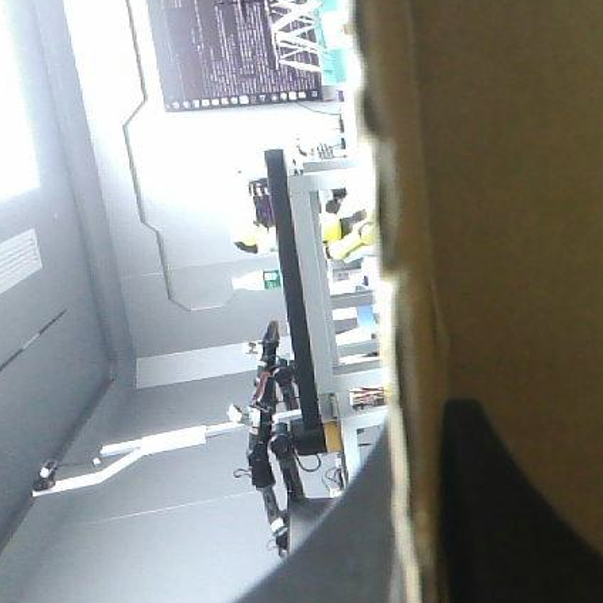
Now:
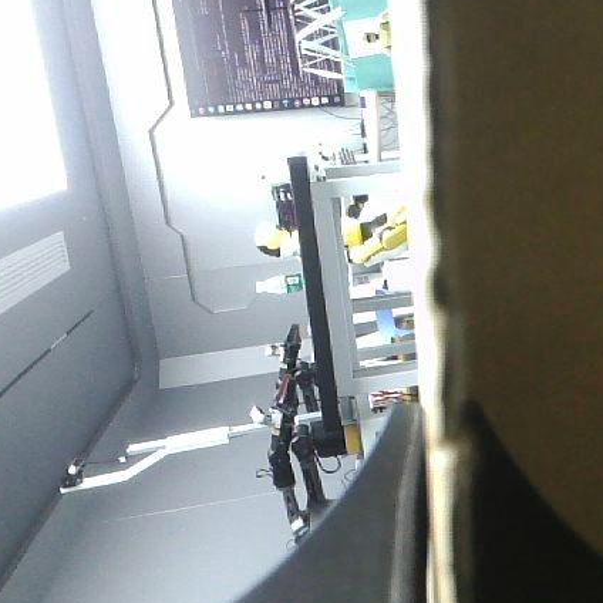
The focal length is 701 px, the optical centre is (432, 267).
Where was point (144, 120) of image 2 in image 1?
[117, 116]
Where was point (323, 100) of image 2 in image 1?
[300, 94]
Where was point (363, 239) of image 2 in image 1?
[342, 235]
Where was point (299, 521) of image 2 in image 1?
[279, 521]
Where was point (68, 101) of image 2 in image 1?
[39, 96]
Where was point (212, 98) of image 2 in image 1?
[187, 93]
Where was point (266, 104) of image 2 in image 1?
[243, 99]
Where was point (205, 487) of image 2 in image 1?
[183, 487]
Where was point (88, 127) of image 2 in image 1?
[60, 122]
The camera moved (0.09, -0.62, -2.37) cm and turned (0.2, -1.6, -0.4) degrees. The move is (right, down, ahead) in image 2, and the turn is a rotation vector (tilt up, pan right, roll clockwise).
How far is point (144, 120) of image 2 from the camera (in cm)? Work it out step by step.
Same point in image 1: (117, 116)
Lens distortion: small
Without the rotation = (117, 116) rotated by (-0.2, 1.6, 0.4) degrees = (141, 118)
Shift in x = 141 − 144 = -3 px, too small to triangulate
Depth ≈ 446.9 cm
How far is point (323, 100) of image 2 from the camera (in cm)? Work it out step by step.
Same point in image 1: (300, 94)
Lens distortion: small
Without the rotation = (300, 94) rotated by (-0.2, 1.6, 0.4) degrees = (321, 97)
Shift in y = 97 − 100 = -3 px, too small to triangulate
Depth ≈ 469.4 cm
